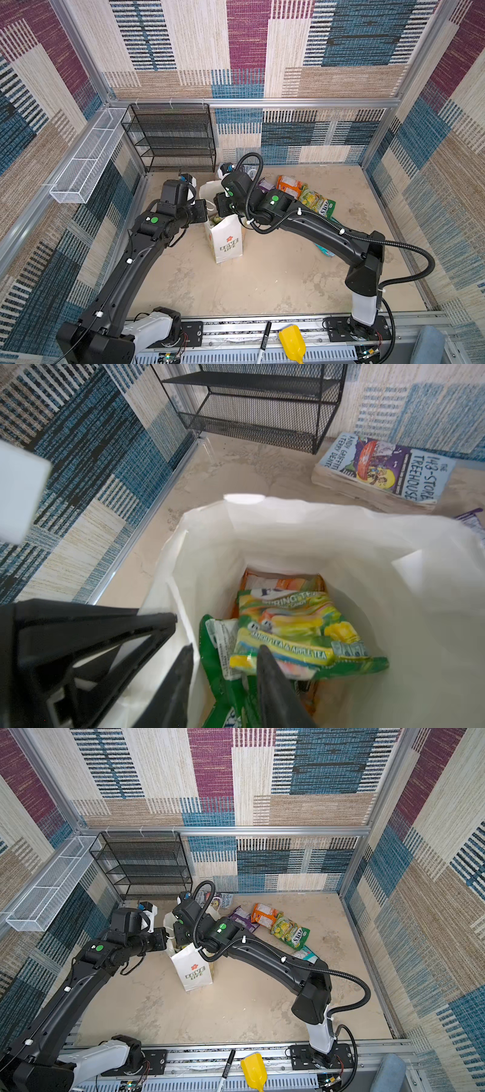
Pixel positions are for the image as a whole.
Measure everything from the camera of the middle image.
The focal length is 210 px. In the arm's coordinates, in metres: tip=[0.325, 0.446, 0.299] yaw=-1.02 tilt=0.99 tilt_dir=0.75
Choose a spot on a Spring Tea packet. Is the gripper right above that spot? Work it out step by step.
Spring Tea packet: at (292, 628)
Spot straight below the gripper: (274, 660)
Error right in the image ~ 0.034 m
Error up in the image ~ 0.025 m
Image right, in the arm's axes = (cos(yaw), sin(yaw)) = (cos(-1.02), sin(-1.02)) = (0.523, -0.852)
Image up, in the arm's axes = (-sin(yaw), cos(yaw)) = (0.852, 0.523)
Move = error right * image right + error up * image up = 0.034 * (0.523, -0.852) + 0.025 * (0.852, 0.523) = (0.039, -0.016) m
Target = tip + move = (0.325, 0.446) + (0.039, -0.016) = (0.364, 0.430) m
Length of the move = sqrt(0.039**2 + (-0.016)**2) = 0.042 m
Lined up (within 0.02 m)? 0.042 >= 0.02, so no
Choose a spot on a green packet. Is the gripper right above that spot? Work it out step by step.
Green packet: at (222, 687)
Spot straight below the gripper: (274, 660)
Error right in the image ~ -0.041 m
Error up in the image ~ -0.022 m
Image right, in the arm's axes = (cos(yaw), sin(yaw)) = (cos(-1.02), sin(-1.02)) = (0.523, -0.852)
Image up, in the arm's axes = (-sin(yaw), cos(yaw)) = (0.852, 0.523)
Move = error right * image right + error up * image up = -0.041 * (0.523, -0.852) + (-0.022) * (0.852, 0.523) = (-0.040, 0.023) m
Target = tip + move = (0.325, 0.446) + (-0.040, 0.023) = (0.285, 0.469) m
Length of the move = sqrt((-0.040)**2 + 0.023**2) = 0.046 m
Lined up (within 0.02 m)? 0.046 >= 0.02, so no
